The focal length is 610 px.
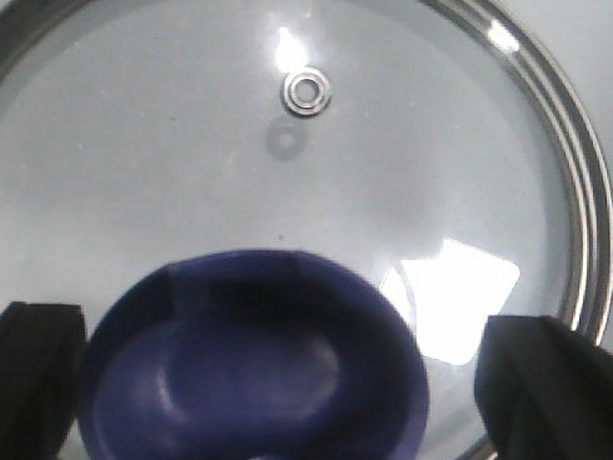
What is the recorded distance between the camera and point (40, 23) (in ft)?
0.454

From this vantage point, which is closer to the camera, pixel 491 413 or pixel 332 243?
pixel 491 413

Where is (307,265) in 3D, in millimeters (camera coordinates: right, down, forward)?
(0, 6, 104)

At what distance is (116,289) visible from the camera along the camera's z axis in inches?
6.39

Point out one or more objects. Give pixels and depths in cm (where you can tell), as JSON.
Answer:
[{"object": "blue-purple knob", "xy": [255, 376], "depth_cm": 11.4}, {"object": "glass lid", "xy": [255, 113]}]

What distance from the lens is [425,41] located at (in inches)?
5.73

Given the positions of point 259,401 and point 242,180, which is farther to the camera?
point 242,180

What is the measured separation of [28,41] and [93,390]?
0.084 m

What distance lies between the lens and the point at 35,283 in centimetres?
16.0

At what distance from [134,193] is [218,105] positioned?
0.102ft

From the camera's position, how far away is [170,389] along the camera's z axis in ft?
0.370

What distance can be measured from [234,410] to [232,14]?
0.288 ft

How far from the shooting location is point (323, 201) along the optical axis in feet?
0.516

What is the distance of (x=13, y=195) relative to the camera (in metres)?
0.152

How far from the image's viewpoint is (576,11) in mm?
145

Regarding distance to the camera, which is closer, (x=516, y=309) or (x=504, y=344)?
(x=504, y=344)

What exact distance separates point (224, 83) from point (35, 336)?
0.077 meters

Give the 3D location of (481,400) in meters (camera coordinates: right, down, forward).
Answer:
(0.029, 0.029, 0.107)
